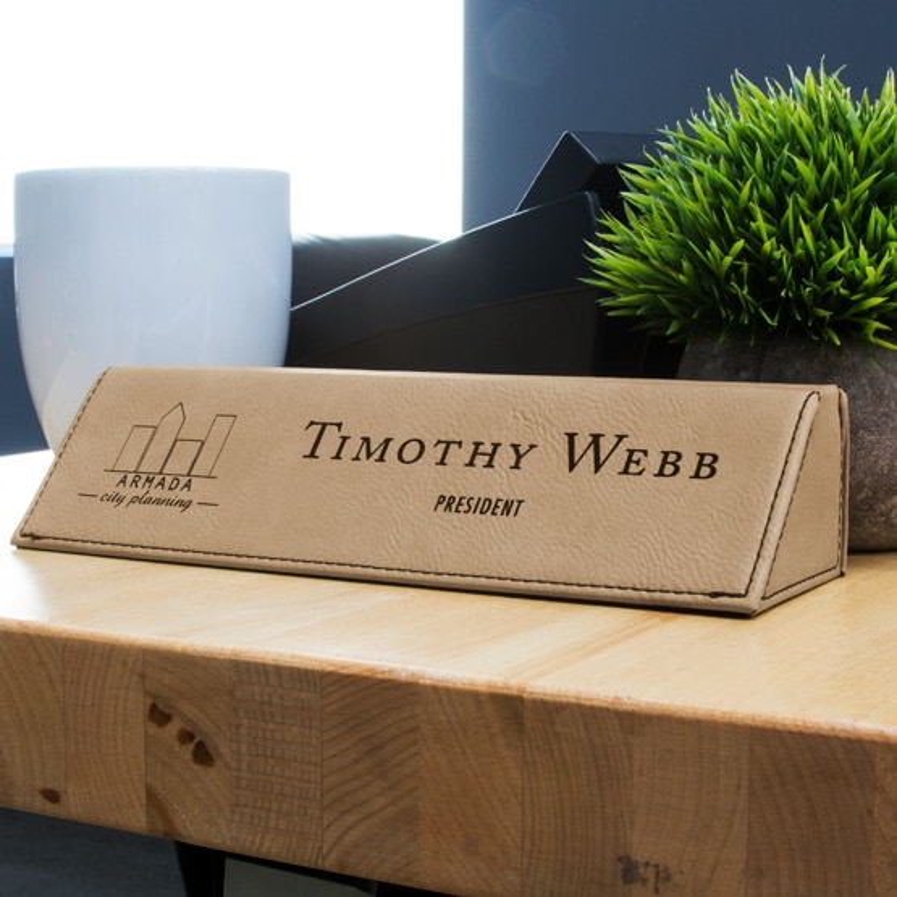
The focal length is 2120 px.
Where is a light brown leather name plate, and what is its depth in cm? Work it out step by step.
Position in the image: (459, 484)
Edge pixels: (52, 471), (841, 496)
Apparent span = sqrt((841 - 52)^2 + (496 - 471)^2) = 789 px
Real span ≈ 23.6 cm
Distance from the camera = focal length * real span / apparent span = 2120 * 23.6 / 789 = 63.4 cm
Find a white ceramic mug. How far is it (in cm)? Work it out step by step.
Position in the image: (147, 275)
Edge pixels: (18, 311), (290, 233)
Apparent span = sqrt((290 - 18)^2 + (311 - 233)^2) = 283 px
Real span ≈ 10.8 cm
Distance from the camera = focal length * real span / apparent span = 2120 * 10.8 / 283 = 80.9 cm
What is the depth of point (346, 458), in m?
0.652
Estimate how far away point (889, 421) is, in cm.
65.9
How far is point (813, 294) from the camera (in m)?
0.641
